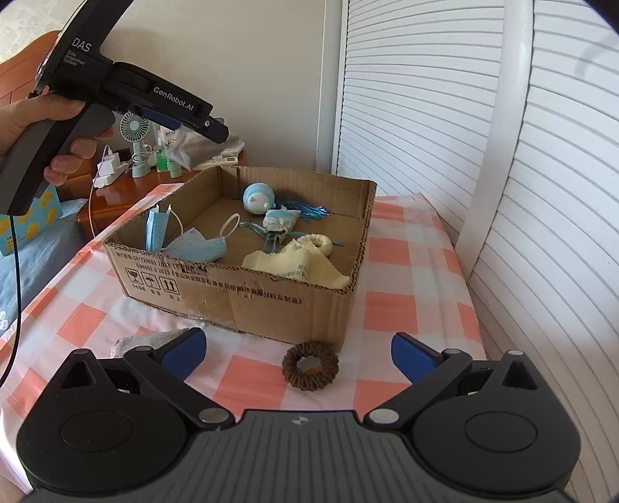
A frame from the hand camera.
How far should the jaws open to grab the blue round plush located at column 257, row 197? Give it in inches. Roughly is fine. Roughly 2 inches
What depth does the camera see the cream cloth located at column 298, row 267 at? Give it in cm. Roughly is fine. Roughly 29 centimeters
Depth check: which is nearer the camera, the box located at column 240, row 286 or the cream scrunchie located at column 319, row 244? The box
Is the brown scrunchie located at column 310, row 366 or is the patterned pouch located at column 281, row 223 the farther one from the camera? The patterned pouch
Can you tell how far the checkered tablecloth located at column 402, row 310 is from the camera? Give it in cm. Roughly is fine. Roughly 29 centimeters
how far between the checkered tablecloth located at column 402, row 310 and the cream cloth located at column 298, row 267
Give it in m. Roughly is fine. Roughly 0.12 meters
